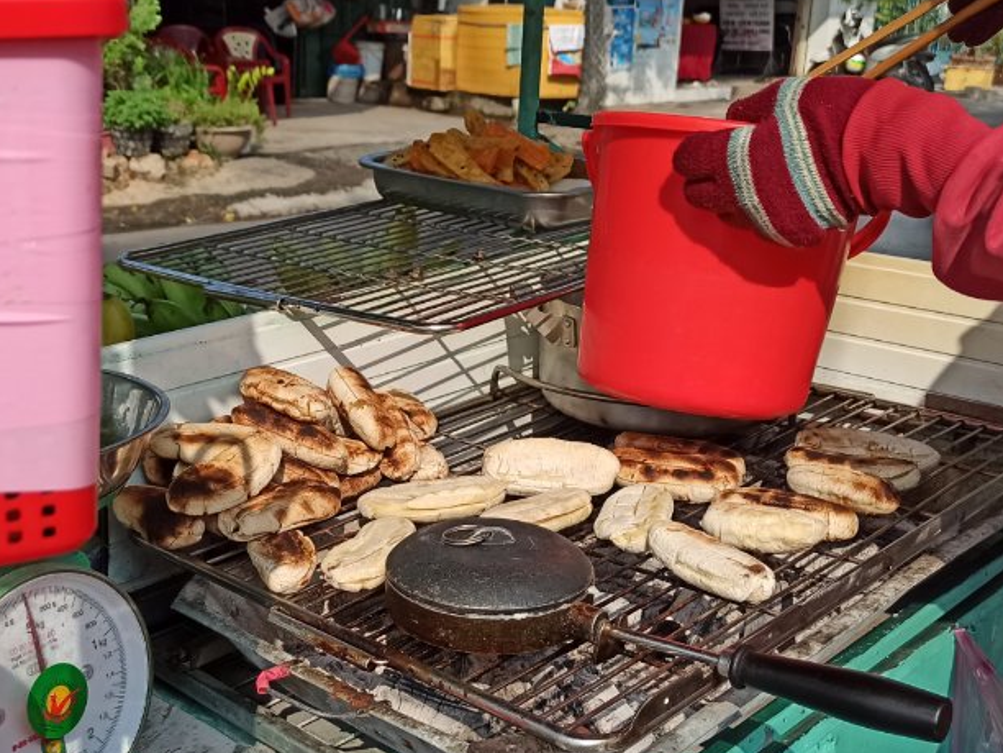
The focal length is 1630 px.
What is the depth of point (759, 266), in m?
1.11
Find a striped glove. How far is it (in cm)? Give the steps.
Location: (828, 156)
Endpoints: (684, 177), (984, 130)
Span in the image = √((984 − 684)² + (177 − 130)²) = 304 px
Physical span ≈ 18.0 cm
Depth = focal length × physical span / span in the image = 1630 × 18.0 / 304 = 96.5 cm
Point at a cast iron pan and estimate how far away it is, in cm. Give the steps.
Location: (554, 611)
Endpoints: (387, 560), (948, 722)
Span in the image = √((948 − 387)² + (722 − 560)²) = 584 px
Physical span ≈ 37.5 cm
Depth = focal length × physical span / span in the image = 1630 × 37.5 / 584 = 104.7 cm
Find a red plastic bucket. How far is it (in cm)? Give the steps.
Location: (694, 284)
Endpoints: (587, 135), (787, 414)
Span in the image = √((787 − 587)² + (414 − 135)²) = 343 px
Physical span ≈ 23.9 cm
Depth = focal length × physical span / span in the image = 1630 × 23.9 / 343 = 113.6 cm
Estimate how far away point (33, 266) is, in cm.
56.3
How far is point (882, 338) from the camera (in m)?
1.66
